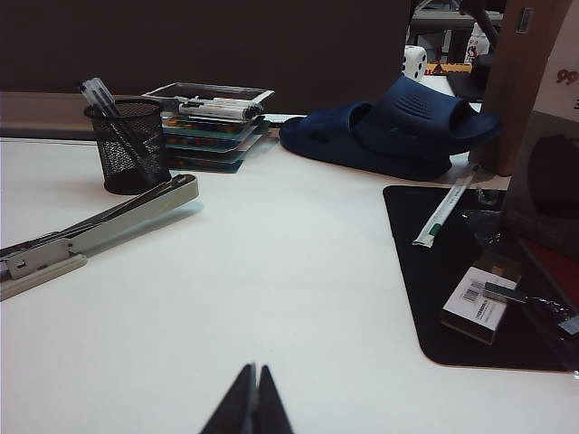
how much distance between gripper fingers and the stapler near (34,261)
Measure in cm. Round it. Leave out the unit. 34
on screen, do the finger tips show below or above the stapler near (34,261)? below
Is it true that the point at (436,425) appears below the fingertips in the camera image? yes
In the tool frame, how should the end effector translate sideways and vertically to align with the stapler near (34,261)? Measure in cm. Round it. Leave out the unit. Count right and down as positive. (-22, 14)
